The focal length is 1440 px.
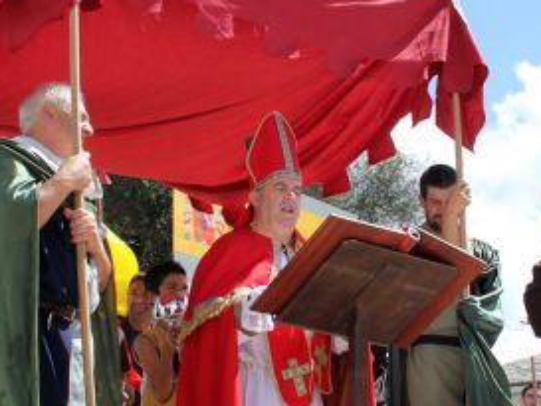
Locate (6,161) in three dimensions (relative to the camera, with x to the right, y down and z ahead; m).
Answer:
(-1.02, -0.16, 5.60)

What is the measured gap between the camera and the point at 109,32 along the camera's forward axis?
745 cm

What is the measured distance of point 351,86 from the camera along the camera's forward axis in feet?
26.1

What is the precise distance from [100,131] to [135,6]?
1.92 metres

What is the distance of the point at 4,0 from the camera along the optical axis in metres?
5.91

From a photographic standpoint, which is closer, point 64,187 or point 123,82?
point 64,187

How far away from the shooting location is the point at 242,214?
6596 mm

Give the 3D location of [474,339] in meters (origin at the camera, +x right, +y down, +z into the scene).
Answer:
(0.96, 0.64, 6.75)

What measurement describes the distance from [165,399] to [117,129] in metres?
1.86

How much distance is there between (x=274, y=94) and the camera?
26.4ft

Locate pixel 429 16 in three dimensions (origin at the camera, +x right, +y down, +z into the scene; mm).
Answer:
(713, -836, 6498)

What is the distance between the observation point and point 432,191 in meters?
6.85

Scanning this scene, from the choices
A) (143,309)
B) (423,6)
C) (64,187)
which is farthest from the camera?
(143,309)

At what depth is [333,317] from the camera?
5821 millimetres

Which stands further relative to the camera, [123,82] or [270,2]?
[123,82]

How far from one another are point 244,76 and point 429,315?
240 cm

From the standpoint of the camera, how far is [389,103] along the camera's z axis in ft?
25.8

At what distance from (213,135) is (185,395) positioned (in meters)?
2.28

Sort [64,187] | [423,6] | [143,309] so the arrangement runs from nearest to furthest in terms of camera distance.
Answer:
1. [64,187]
2. [423,6]
3. [143,309]

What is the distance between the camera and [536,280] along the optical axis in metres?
6.74

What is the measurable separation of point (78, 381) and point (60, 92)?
46.5 inches

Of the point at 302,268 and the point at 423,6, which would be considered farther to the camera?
the point at 423,6

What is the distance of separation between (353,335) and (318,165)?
93.7 inches
